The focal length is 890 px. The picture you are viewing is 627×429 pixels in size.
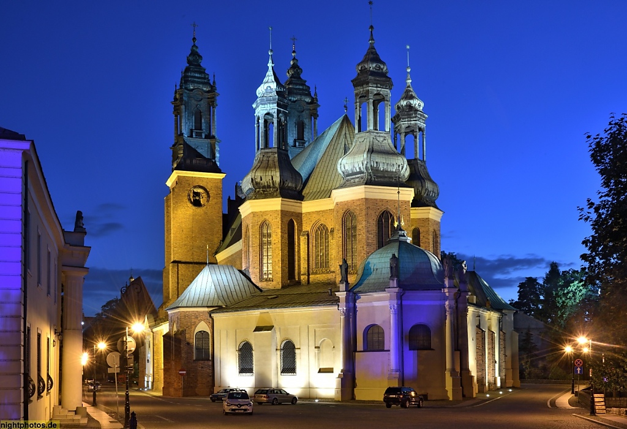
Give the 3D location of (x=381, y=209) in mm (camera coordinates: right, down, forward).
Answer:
(4473, -304, 58781)

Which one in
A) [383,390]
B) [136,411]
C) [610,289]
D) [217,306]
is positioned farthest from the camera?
[217,306]

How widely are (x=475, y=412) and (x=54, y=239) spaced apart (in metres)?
20.9

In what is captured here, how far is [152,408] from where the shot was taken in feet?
148

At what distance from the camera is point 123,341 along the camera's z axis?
118 feet

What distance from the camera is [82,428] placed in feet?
99.9

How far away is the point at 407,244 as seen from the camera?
54.5 metres

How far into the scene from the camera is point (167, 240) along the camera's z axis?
78438mm

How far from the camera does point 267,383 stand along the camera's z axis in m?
56.8

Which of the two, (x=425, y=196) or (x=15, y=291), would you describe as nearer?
(x=15, y=291)

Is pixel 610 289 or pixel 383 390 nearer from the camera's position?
pixel 610 289

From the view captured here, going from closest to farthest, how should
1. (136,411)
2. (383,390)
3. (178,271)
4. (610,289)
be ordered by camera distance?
(610,289), (136,411), (383,390), (178,271)

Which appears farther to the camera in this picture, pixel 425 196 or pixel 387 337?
pixel 425 196

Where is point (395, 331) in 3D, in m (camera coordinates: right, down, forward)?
(4.67, 6.66, 50.78)

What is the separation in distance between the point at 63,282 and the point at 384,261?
22654 mm

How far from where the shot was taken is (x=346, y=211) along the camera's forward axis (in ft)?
195

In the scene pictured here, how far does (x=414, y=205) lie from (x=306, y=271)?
31.2ft

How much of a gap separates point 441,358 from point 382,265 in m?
6.58

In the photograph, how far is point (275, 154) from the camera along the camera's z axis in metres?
63.8

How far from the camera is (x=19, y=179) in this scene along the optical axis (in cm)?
1905

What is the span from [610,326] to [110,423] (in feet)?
61.0

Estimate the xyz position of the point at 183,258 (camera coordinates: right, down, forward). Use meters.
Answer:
(-11.11, 3.74, 75.94)

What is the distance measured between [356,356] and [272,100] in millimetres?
21237
